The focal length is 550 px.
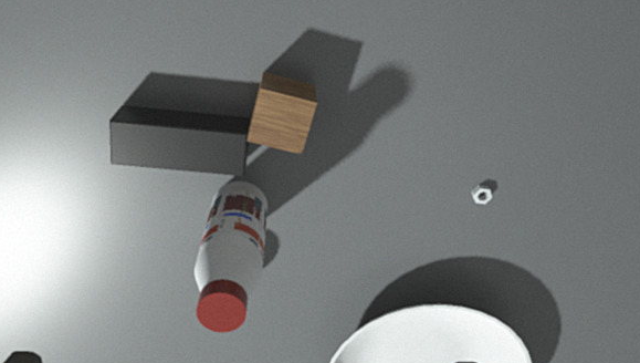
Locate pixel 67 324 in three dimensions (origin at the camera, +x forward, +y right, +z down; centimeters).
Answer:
(49.5, -22.6, 12.8)

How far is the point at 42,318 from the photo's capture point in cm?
49.0

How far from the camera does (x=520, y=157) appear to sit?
1.432 ft

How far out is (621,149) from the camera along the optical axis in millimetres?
437

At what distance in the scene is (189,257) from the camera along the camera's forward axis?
0.467m

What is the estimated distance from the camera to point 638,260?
48.7cm

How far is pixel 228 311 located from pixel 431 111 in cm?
20.7

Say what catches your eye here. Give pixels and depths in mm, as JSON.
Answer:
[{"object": "nut", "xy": [484, 197], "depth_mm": 448}, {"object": "block", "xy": [179, 141], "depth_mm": 382}, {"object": "bottle", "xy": [231, 256], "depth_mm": 352}, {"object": "cube", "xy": [282, 113], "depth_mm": 369}, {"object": "bowl", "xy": [421, 361], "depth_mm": 525}]

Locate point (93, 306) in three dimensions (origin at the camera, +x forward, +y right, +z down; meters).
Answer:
(0.486, -0.199, 0.109)

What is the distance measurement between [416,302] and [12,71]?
0.375 metres

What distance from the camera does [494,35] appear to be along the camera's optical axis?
0.391 m

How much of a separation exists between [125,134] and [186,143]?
0.138 feet

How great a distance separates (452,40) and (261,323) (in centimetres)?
29.3

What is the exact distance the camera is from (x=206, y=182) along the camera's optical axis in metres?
0.434

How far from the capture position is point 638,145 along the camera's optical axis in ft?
1.430
